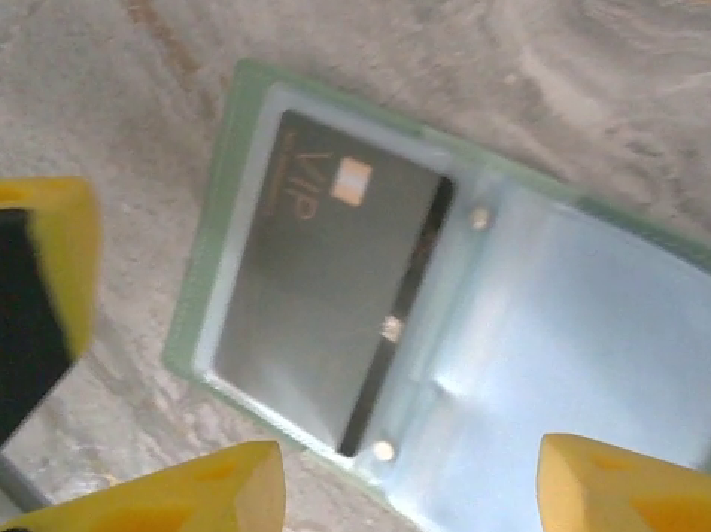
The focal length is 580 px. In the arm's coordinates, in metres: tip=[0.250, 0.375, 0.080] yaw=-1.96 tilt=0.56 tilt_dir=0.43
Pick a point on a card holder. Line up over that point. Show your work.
Card holder: pixel (611, 350)
Spot straight below the gripper: (508, 367)
Offset right in the picture ≈ 0.025 m
Offset up in the picture ≈ 0.006 m
Picture right, in the arm's axes = (cos(yaw), sin(yaw)) = (cos(-1.96), sin(-1.96)) = (-0.379, -0.925)
Picture up, in the arm's axes = (-sin(yaw), cos(yaw)) = (0.925, -0.379)
Move = offset right × picture right + offset up × picture up = 0.025 × (-0.379, -0.925) + 0.006 × (0.925, -0.379) = (-0.004, -0.025) m
Target = tip + move = (0.250, 0.375) + (-0.004, -0.025) = (0.246, 0.350) m
Distance to move = √((-0.004)² + (-0.025)²) = 0.025 m
Lined up before moving (within 0.02 m)? 0.025 ≥ 0.02, so no
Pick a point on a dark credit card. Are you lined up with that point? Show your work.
Dark credit card: pixel (321, 280)
Spot straight below the gripper: (508, 367)
Offset right in the picture ≈ -0.050 m
Offset up in the picture ≈ 0.022 m
Picture right, in the arm's axes = (cos(yaw), sin(yaw)) = (cos(-1.96), sin(-1.96)) = (-0.379, -0.925)
Picture up, in the arm's axes = (-sin(yaw), cos(yaw)) = (0.925, -0.379)
Move = offset right × picture right + offset up × picture up = -0.050 × (-0.379, -0.925) + 0.022 × (0.925, -0.379) = (0.039, 0.038) m
Target = tip + move = (0.250, 0.375) + (0.039, 0.038) = (0.289, 0.413) m
Distance to move = √(0.039² + 0.038²) = 0.054 m
Lined up (within 0.02 m)? 0.054 ≥ 0.02, so no
